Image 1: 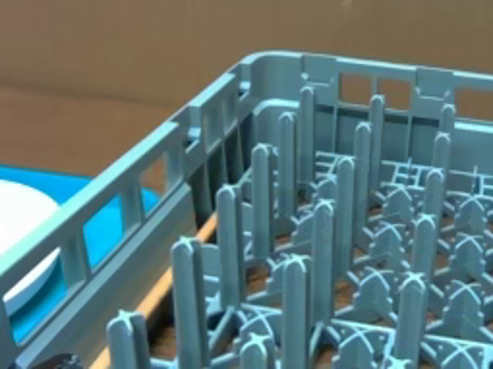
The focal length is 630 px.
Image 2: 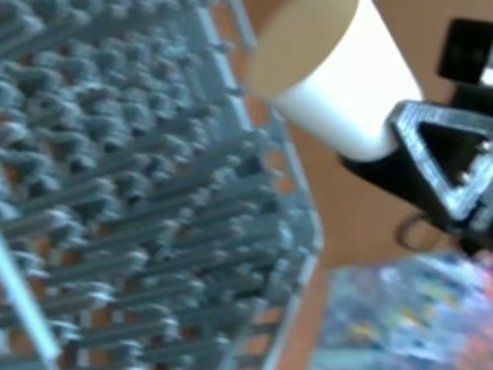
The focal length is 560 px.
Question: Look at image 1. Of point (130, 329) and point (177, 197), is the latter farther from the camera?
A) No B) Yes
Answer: B) Yes

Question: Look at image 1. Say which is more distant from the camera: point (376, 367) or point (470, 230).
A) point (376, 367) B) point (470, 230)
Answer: B) point (470, 230)

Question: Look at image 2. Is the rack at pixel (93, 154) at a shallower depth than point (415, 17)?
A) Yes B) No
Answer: A) Yes

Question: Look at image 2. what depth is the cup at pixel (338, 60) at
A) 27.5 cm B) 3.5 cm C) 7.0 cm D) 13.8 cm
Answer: A) 27.5 cm

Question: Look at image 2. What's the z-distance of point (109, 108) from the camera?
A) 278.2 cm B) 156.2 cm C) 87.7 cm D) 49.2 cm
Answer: D) 49.2 cm

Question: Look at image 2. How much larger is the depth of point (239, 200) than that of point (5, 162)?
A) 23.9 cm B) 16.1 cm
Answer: A) 23.9 cm

